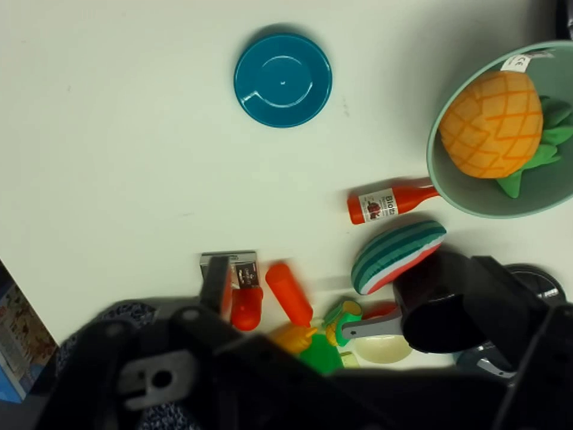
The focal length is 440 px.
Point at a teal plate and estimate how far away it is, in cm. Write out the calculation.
Pixel: (283, 81)
Edges: (233, 80), (332, 80)
Apparent span = 332 - 233 = 99 px
Physical span: about 10.0 cm
Distance = focal length * physical span / apparent span = 440 * 10.0 / 99 = 44.4 cm
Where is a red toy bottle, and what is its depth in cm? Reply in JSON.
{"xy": [391, 202], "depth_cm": 49.3}
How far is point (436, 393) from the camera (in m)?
0.090
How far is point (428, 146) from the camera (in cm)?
39.1
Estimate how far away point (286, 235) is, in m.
0.563
